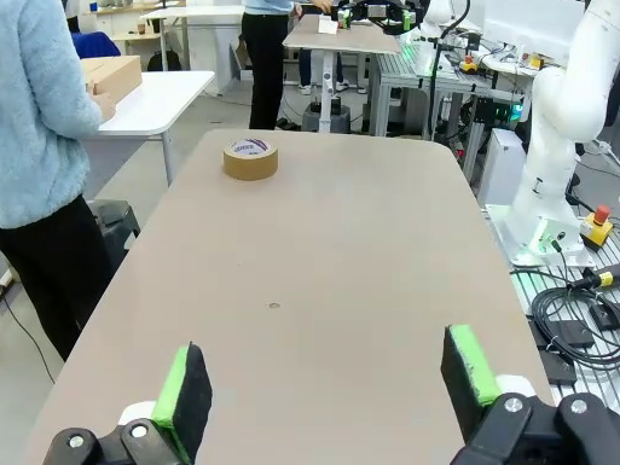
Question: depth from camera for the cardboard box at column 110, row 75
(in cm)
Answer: 118.0

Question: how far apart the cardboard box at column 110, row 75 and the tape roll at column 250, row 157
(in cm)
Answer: 69.5

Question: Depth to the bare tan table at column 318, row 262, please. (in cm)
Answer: 64.5

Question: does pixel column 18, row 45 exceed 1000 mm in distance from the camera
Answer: No

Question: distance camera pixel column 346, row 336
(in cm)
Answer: 53.2

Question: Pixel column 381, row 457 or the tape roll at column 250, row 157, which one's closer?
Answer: pixel column 381, row 457

